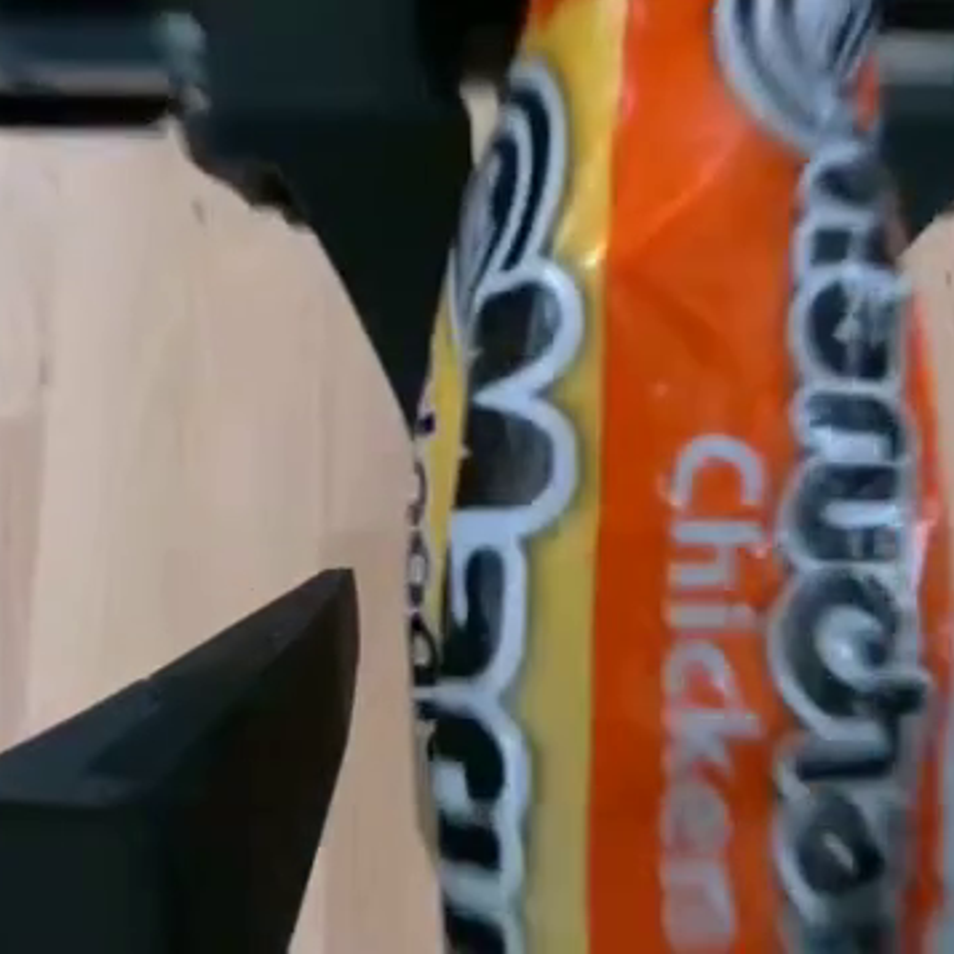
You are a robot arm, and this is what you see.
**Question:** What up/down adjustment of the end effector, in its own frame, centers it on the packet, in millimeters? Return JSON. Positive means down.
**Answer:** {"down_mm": -49}

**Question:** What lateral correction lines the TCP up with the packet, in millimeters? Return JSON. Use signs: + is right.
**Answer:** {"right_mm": 4}

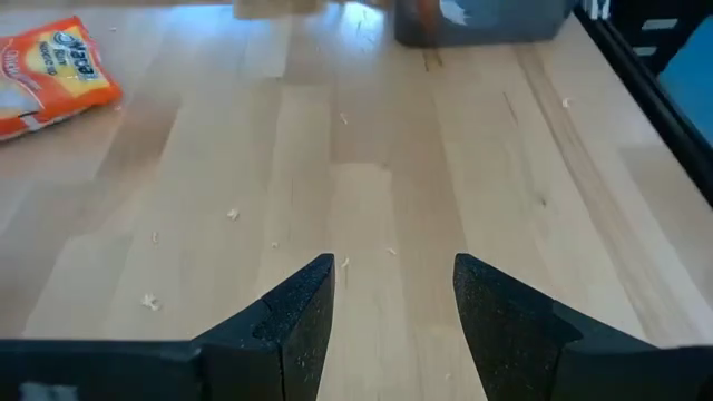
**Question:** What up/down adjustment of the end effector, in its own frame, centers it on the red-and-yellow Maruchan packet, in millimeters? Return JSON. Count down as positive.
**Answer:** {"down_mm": -49}

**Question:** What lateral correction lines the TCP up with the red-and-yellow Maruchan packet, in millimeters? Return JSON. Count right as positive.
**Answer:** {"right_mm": -280}

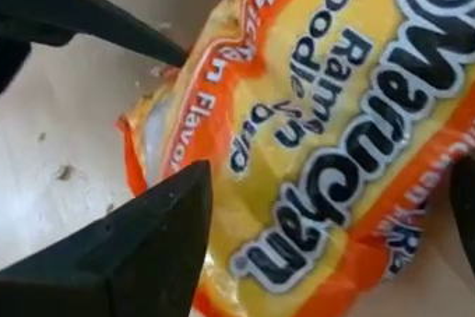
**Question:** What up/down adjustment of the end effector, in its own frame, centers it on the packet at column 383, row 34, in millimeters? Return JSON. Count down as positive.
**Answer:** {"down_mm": -37}

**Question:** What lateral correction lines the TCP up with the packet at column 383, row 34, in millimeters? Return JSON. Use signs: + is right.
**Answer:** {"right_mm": 8}

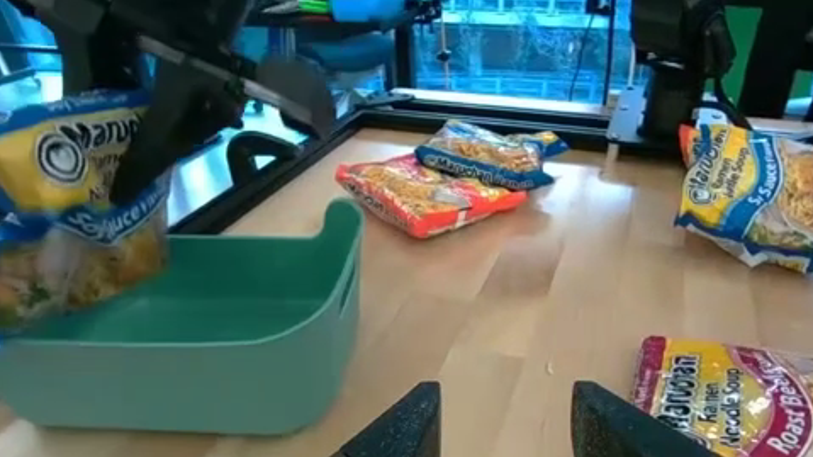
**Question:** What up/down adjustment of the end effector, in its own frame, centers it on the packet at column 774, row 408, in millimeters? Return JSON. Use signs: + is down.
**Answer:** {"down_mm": 78}

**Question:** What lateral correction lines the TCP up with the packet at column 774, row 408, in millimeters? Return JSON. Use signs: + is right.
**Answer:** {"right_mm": 141}

